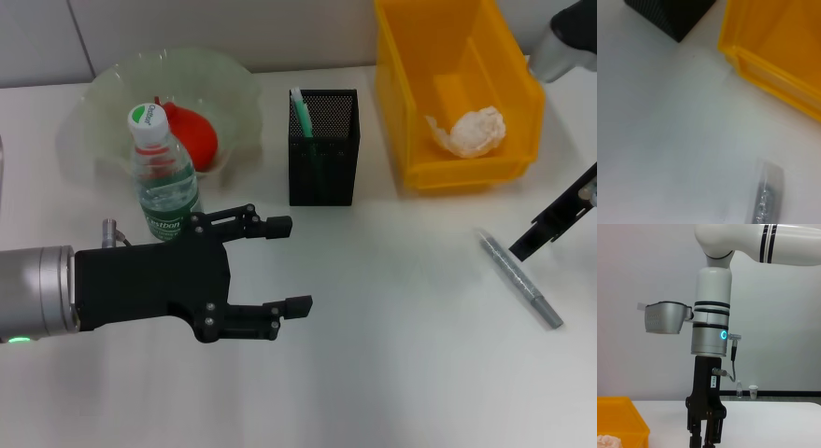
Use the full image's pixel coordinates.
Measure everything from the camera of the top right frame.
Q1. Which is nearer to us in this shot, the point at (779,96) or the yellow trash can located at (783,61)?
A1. the point at (779,96)

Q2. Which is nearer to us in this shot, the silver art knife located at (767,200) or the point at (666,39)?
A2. the silver art knife located at (767,200)

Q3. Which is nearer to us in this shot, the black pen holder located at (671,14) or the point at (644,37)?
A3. the black pen holder located at (671,14)

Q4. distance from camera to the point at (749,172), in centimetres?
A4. 23.0 cm

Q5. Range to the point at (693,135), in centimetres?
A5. 24.3 cm

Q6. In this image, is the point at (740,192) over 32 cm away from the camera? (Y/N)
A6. N

